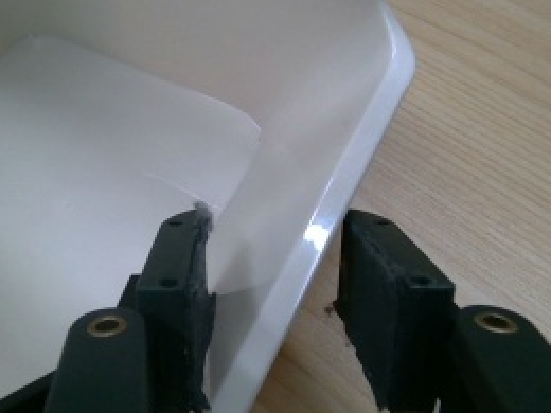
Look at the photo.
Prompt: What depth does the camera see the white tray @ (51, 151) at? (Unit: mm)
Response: 165 mm or so.

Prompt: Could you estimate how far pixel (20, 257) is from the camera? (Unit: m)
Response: Around 0.144 m.

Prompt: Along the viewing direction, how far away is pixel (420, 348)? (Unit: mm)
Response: It's 73 mm away.

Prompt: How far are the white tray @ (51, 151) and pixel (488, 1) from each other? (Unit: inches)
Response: Close to 7.5 in.

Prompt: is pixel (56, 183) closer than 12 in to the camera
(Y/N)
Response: Y

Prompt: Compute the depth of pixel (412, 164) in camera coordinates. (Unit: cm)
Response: It's roughly 16.8 cm from the lens.

